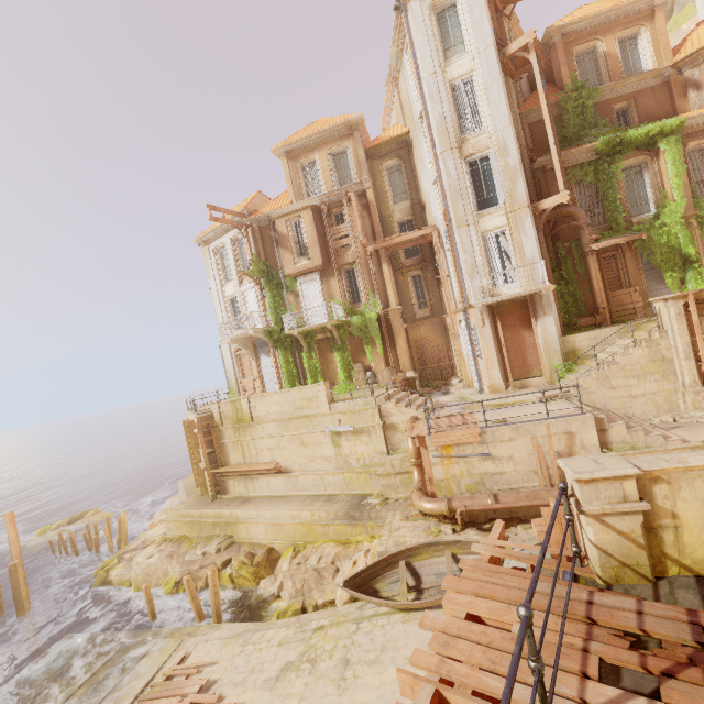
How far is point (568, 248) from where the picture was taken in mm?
18047

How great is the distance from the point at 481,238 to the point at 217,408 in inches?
690

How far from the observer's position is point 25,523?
38375 millimetres

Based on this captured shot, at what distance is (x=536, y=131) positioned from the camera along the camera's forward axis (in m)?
20.6

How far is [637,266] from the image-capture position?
17781mm

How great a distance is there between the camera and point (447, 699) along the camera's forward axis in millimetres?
2877

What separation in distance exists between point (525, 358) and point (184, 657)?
18485 millimetres

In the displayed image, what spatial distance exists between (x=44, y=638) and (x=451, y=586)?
79.4ft

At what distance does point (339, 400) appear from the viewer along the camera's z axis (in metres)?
18.8

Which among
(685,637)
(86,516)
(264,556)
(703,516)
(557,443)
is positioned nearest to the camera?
(685,637)

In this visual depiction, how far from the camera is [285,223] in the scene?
77.6 feet

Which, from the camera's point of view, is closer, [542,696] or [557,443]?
[542,696]

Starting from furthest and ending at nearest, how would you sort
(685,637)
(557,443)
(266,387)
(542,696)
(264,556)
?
(266,387) > (264,556) > (557,443) > (685,637) > (542,696)

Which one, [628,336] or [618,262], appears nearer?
[628,336]

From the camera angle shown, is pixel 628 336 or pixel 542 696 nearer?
pixel 542 696

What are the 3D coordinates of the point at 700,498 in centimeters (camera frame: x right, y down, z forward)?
(350, 148, 354)

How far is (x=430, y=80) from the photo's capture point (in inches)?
690

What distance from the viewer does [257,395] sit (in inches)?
785

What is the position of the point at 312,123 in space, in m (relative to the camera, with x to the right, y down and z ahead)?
(-2.70, -15.76, 24.30)

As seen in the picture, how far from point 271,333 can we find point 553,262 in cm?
1739

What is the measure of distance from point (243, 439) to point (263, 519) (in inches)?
184

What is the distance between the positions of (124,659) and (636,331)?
24.5 meters

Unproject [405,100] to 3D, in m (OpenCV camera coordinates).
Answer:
(3.37, -15.88, 22.23)
